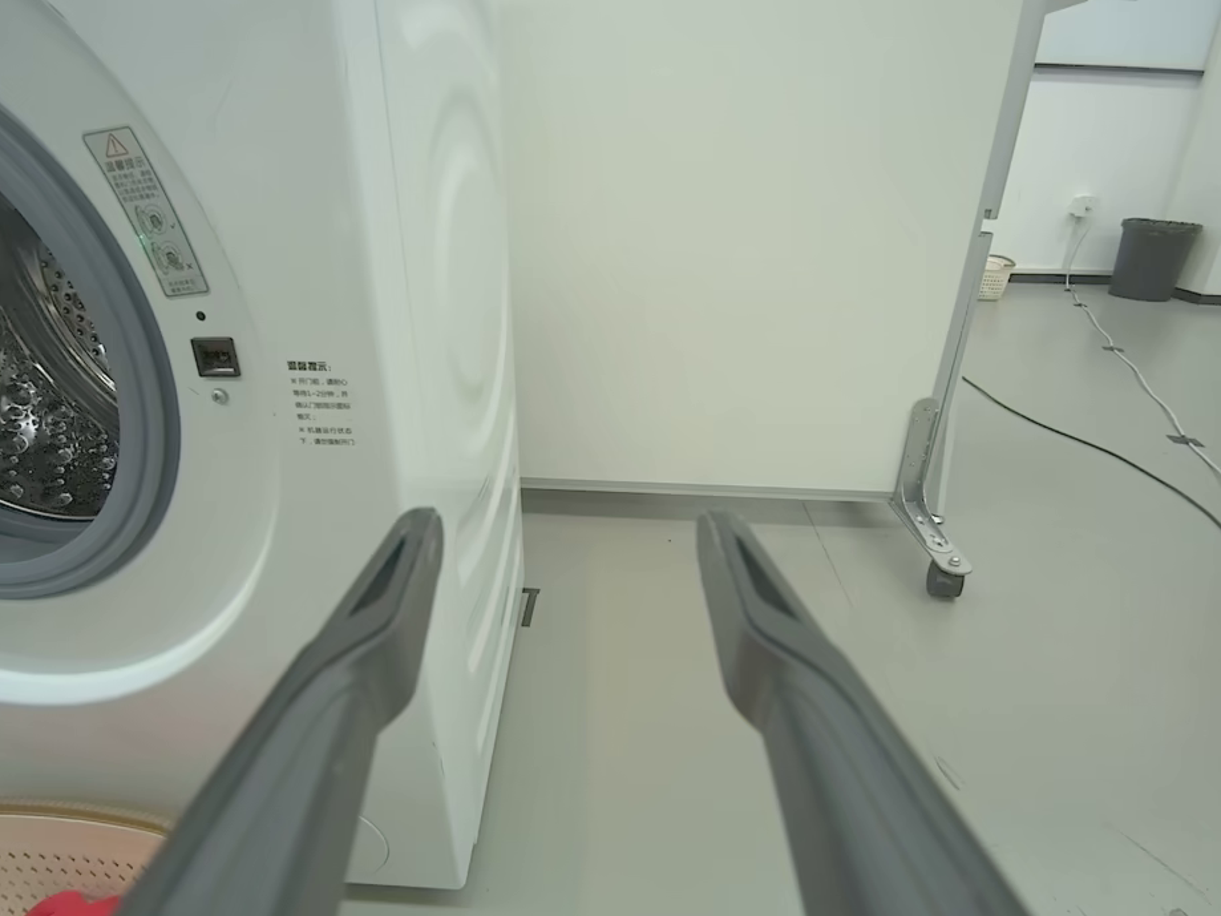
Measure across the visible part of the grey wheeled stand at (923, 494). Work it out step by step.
Real span ≈ 25.5 cm
Opposite edges: (910, 423), (943, 598)
Apparent span = √((943 − 910)² + (598 − 423)²) = 178 px
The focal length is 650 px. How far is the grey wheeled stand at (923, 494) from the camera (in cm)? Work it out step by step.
Depth = focal length × real span / apparent span = 650 × 25.5 / 178 = 93.1 cm
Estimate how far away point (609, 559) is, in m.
0.973
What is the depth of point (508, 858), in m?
0.565
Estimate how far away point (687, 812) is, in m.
0.605
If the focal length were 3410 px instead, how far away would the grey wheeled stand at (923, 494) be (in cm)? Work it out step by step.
Depth = focal length × real span / apparent span = 3410 × 25.5 / 178 = 488.5 cm
